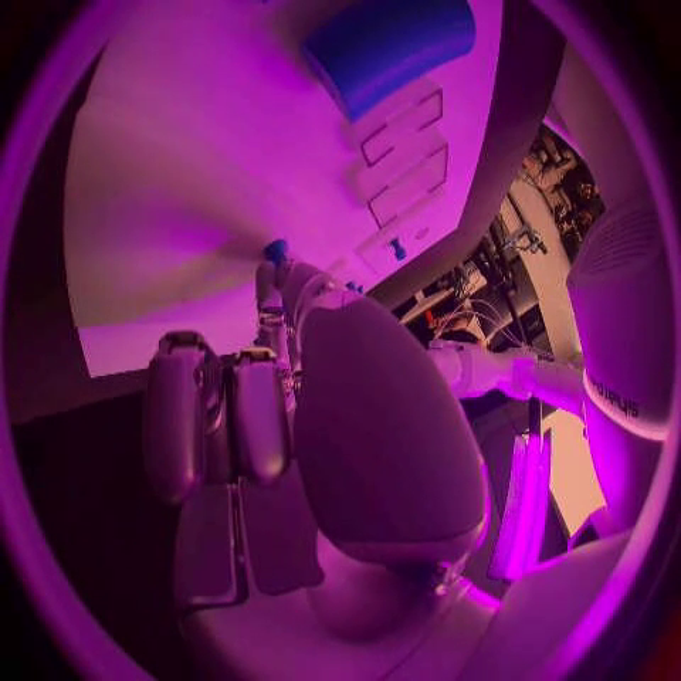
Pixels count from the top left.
- From the camera's viewpoint, is point (x=280, y=173) closer in than point (x=342, y=178)? (yes/no)
= yes
- Estimate the real-world distance between point (x=342, y=178) and point (x=433, y=227). Measure in centimeters. Leave out the unit.
= 18.9
- From the camera's point of view, is point (x=260, y=237) or point (x=432, y=210) farther away?
= point (x=432, y=210)
- Range to point (x=433, y=227)? Measure in centimeters. Leave out the unit.
= 23.3
- Estimate the distance between the camera and point (x=195, y=224). Measure in centimeters. Leave out the unit.
= 7.9
- I'd like the distance from the camera to point (x=285, y=162). Measure in centimeters. Leave out the unit.
= 8.1
